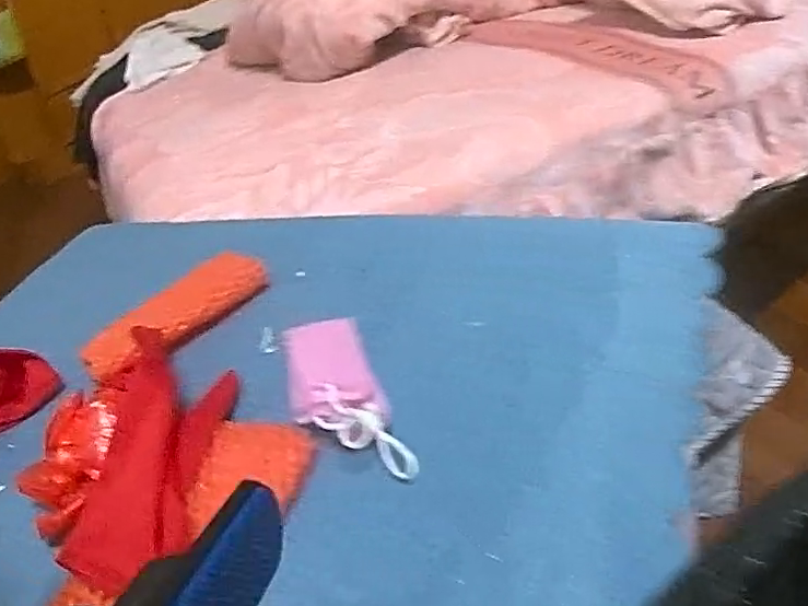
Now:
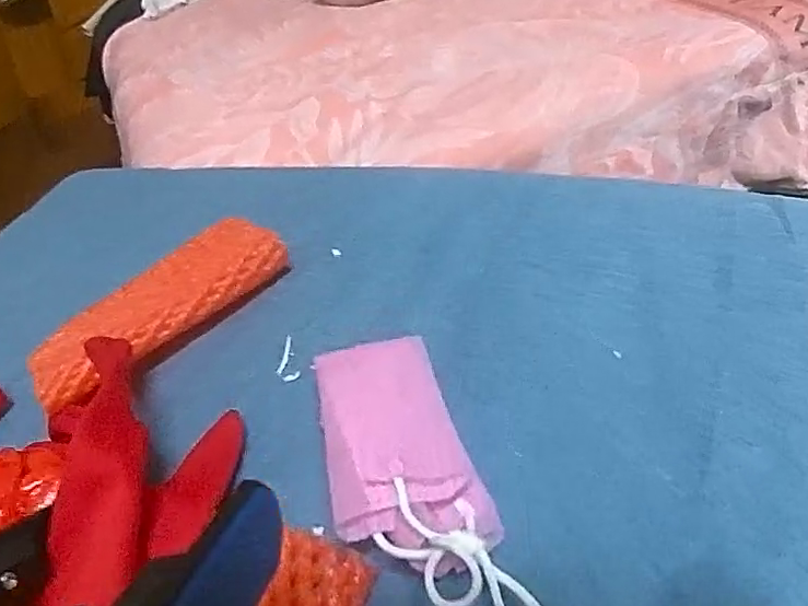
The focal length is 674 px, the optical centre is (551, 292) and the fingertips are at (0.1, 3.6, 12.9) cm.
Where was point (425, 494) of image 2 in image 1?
[347, 395]
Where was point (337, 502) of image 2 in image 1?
[293, 402]
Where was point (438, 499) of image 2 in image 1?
[355, 398]
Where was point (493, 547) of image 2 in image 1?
[386, 425]
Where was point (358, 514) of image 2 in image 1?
[305, 406]
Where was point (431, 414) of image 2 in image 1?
[355, 357]
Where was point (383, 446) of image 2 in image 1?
[323, 373]
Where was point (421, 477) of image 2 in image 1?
[346, 387]
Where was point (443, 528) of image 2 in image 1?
[355, 411]
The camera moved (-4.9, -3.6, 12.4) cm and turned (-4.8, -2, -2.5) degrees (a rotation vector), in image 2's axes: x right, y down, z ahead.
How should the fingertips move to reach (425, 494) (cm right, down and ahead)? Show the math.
In image 1: (347, 395)
Lens distortion: small
Corrected for the turn = (347, 395) rotated by (4.8, 2, 2.5) degrees = (371, 329)
Parallax in y = 329 - 494 = -165 px
Pixels from centre = 329 - 292 = 37 px
Depth = (focal length * move down - pixels from centre * move ahead) / parallax = (674 * (-3.6) - 37 * 12.4) / (-165) = (-2426.4 - 458.8) / (-165) = -2885.2 / (-165) = 17.5 cm
Right of the camera ~ -3.4 cm
Down from the camera ~ 5.5 cm
From the fingertips = (right, down, depth) - fingertips = (-3.4, 5.5, 17.5) - (0.1, 3.6, 12.9) = (-3.5, 1.9, 4.6) cm
Is that point where the fingertips would close? no
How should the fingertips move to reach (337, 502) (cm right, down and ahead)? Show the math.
In image 1: (293, 402)
Lens distortion: large, but it mostly cancels out here
Corrected for the turn = (293, 402) rotated by (4.8, 2, 2.5) degrees = (319, 333)
Parallax in y = 333 - 502 = -169 px
Pixels from centre = 333 - 292 = 41 px
Depth = (focal length * move down - pixels from centre * move ahead) / parallax = (674 * (-3.6) - 41 * 12.4) / (-169) = (-2426.4 - 508.4) / (-169) = -2934.8 / (-169) = 17.4 cm
Right of the camera ~ -5.9 cm
Down from the camera ~ 5.8 cm
From the fingertips = (right, down, depth) - fingertips = (-5.9, 5.8, 17.4) - (0.1, 3.6, 12.9) = (-6.0, 2.2, 4.5) cm
Is that point where the fingertips would close? no
